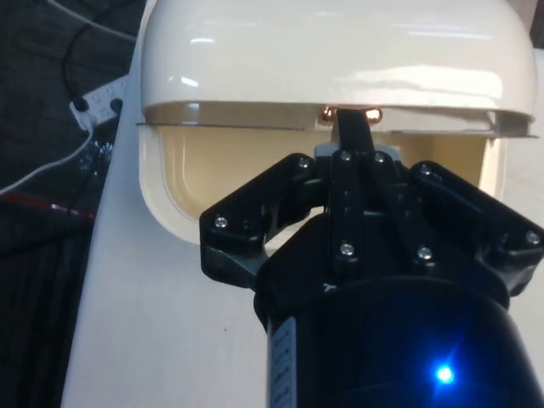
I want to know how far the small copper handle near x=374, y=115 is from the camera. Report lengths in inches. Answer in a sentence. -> The small copper handle near x=374, y=115 sits about 14 inches away.
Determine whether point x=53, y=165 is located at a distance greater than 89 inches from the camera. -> No.
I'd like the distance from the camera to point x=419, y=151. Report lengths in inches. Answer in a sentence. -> The camera is 25 inches from point x=419, y=151.
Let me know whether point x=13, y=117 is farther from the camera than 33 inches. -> Yes.
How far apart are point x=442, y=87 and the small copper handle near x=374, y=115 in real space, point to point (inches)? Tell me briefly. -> Best guess: 2 inches.
